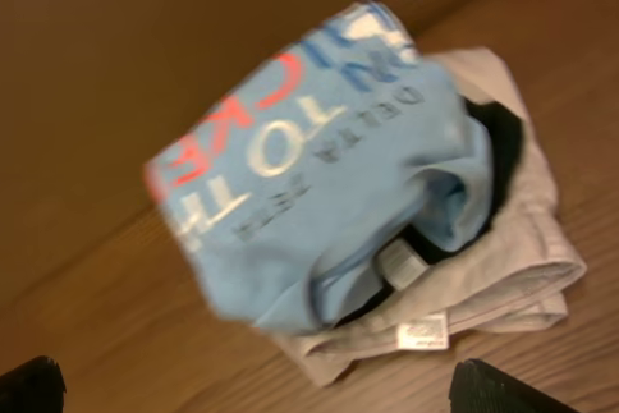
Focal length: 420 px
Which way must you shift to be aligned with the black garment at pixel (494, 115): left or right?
right

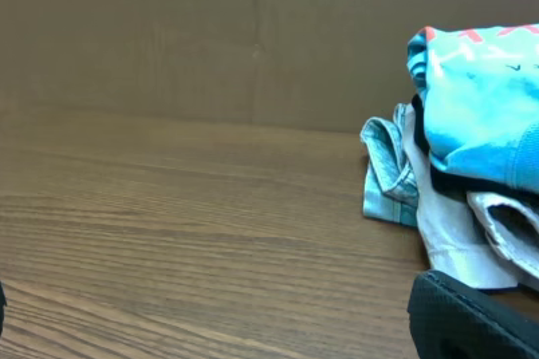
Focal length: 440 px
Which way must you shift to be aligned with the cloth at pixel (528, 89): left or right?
right

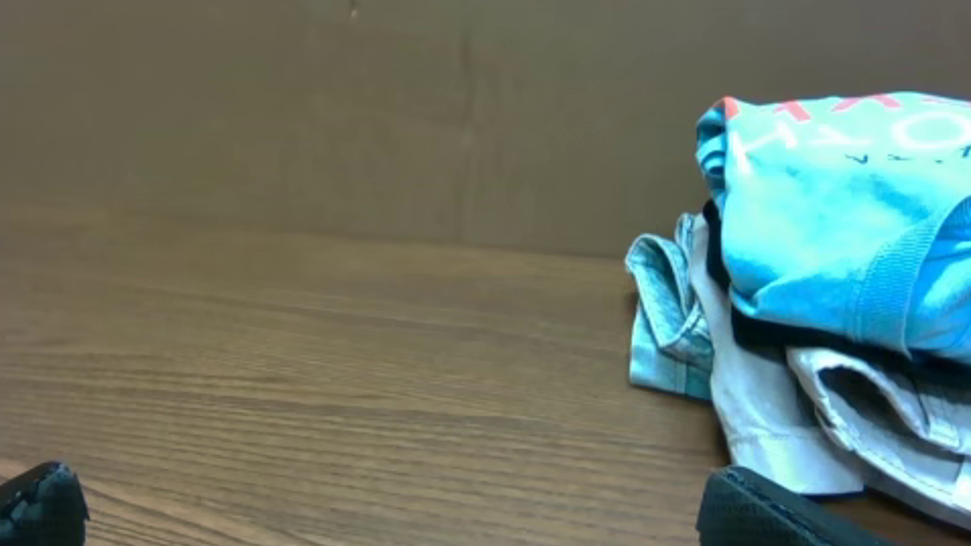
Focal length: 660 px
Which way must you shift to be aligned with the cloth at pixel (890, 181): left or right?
right

